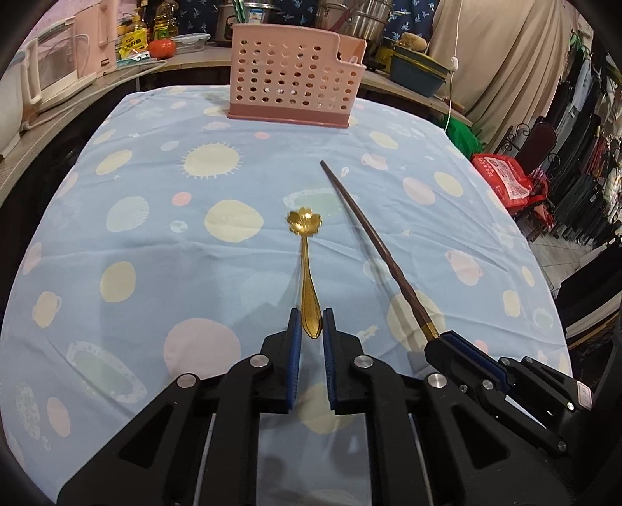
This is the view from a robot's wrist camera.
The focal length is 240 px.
Estimate the distance that separates the spot at (250, 89) and the spot at (358, 213). (in mm)
Answer: Around 234 millimeters.
Can you tell how far the spot at (249, 299) is from the camera? (in mm)
Answer: Around 151 millimeters.
Depth estimate for the spot at (374, 176), please. (in mm)
Answer: Around 260 millimeters.
